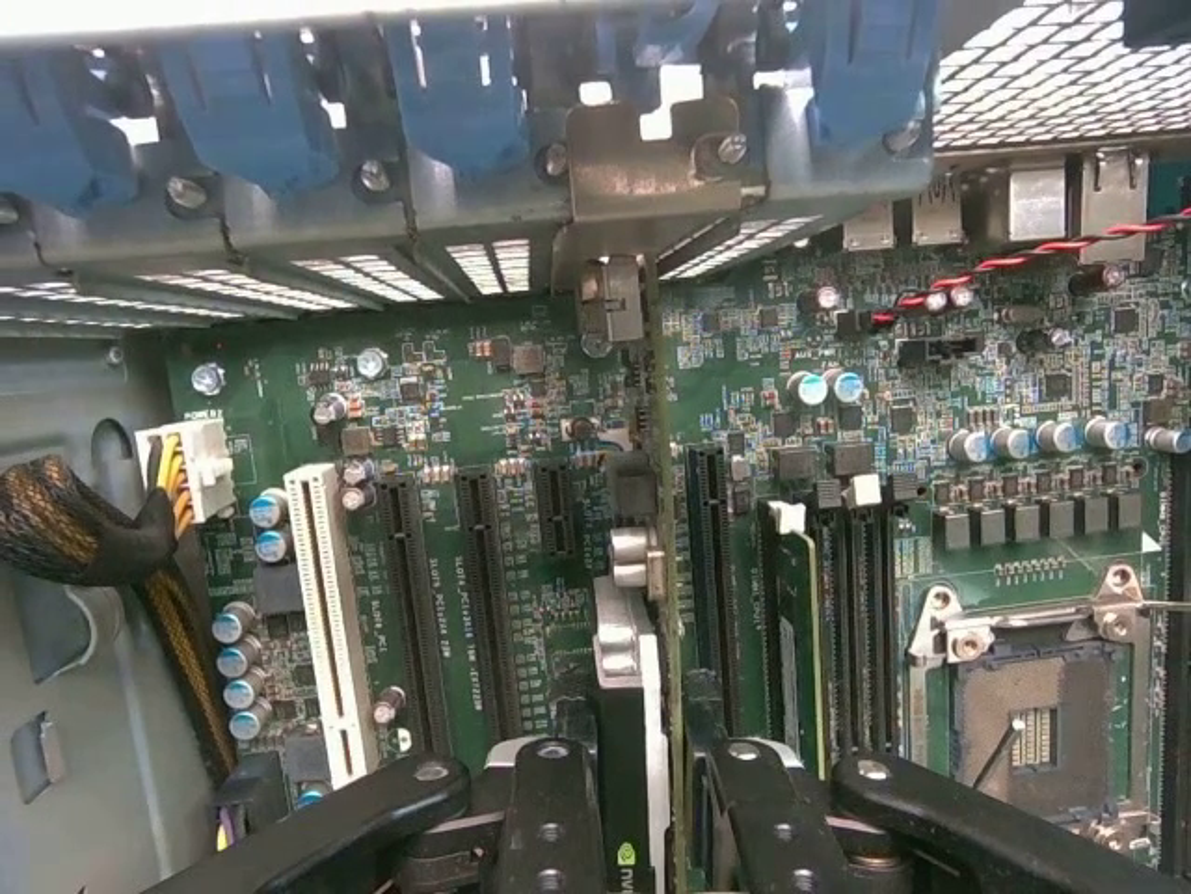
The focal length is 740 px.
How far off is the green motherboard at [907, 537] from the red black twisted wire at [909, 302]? 71 mm
